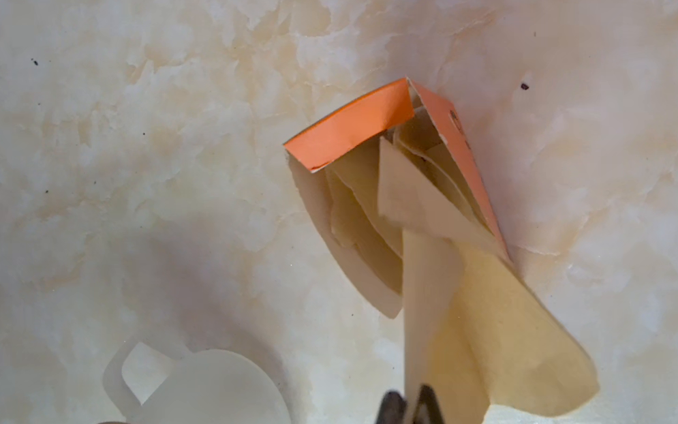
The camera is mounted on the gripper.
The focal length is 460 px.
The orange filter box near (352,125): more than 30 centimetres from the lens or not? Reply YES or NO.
NO
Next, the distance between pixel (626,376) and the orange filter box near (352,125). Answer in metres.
0.208 metres
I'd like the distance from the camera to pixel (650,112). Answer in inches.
8.4 inches
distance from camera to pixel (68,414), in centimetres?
43.4 centimetres
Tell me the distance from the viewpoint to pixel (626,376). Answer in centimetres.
24.4 centimetres
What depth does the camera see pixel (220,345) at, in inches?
14.1 inches
